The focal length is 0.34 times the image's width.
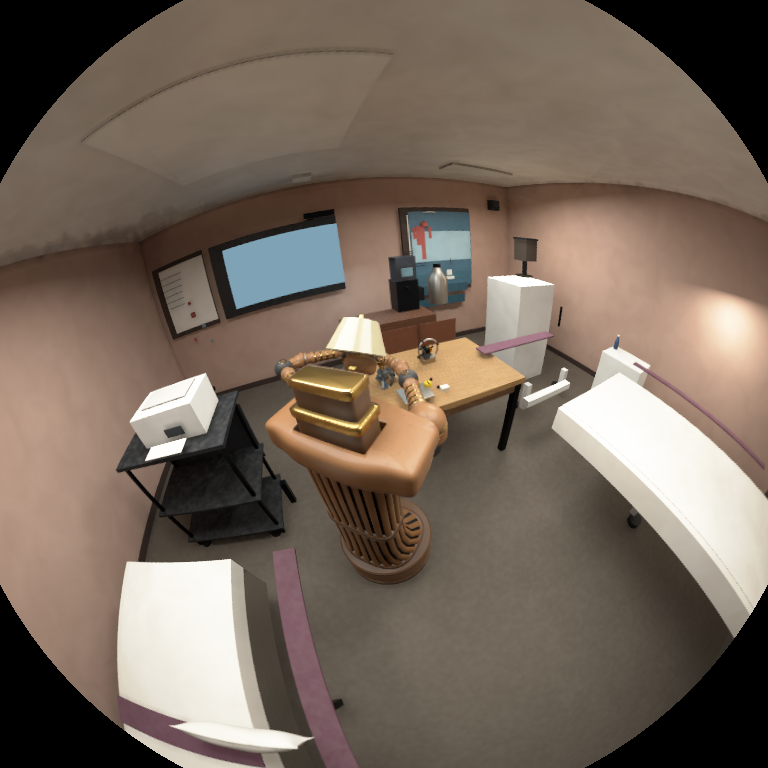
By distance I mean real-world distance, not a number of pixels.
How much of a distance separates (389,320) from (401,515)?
2153 mm

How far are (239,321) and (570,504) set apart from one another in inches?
175.38

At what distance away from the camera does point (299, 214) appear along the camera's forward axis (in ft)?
9.44

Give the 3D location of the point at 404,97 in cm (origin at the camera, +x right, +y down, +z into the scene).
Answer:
(11.8, -165.5, 84.5)

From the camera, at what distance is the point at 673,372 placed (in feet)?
5.67

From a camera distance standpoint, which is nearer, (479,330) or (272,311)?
(272,311)

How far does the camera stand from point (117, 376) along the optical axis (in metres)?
1.76

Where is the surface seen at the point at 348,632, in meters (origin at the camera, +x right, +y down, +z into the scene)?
(-0.223, 1.561, 1.102)

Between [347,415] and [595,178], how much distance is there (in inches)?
152.18

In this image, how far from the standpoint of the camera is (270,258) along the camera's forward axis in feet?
9.68

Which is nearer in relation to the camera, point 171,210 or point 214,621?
point 214,621

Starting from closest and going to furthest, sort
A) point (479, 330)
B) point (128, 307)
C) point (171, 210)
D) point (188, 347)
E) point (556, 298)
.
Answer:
point (171, 210), point (128, 307), point (188, 347), point (556, 298), point (479, 330)

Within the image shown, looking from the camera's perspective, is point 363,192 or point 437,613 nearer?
point 437,613

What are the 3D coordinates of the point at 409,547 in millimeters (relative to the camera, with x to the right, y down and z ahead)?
(146, 938, 1292)

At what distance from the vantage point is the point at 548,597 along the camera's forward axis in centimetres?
106.9

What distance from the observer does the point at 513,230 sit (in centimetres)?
372.5

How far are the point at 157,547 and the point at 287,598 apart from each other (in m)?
1.98

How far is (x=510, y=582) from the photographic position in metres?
1.25

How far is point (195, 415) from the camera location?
3.903 ft

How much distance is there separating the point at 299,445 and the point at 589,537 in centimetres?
217.7

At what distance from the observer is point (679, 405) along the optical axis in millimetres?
1680

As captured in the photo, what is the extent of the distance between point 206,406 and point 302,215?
2866 millimetres

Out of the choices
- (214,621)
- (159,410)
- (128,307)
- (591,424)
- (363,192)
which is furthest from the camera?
(363,192)
